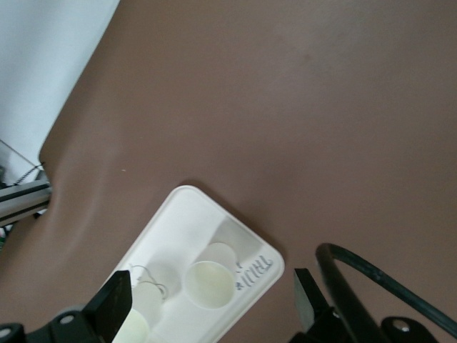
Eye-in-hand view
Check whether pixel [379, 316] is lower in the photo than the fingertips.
Yes.
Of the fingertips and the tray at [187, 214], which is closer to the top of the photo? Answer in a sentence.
The tray at [187, 214] is closer to the top edge than the fingertips.
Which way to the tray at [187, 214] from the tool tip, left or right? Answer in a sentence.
From the hand's current position, the tray at [187, 214] is to the left.
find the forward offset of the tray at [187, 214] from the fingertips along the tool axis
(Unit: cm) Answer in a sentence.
The fingertips would draw even with the tray at [187, 214] after a forward move of 28.9cm.
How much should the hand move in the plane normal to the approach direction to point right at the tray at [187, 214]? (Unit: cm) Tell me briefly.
Go 5.7cm to the left and 4.3cm down.
